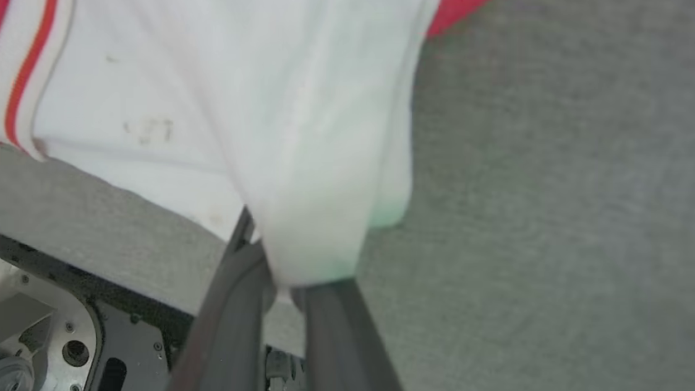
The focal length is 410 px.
Relative to the camera, the spot at x=434, y=86 sits at a depth of one hundred seventeen millimetres.
The picture puts the spot at x=583, y=26 at a depth of one hundred nine millimetres.
Seen from the camera, the spot at x=532, y=1 lies at a depth of one hundred eight millimetres.
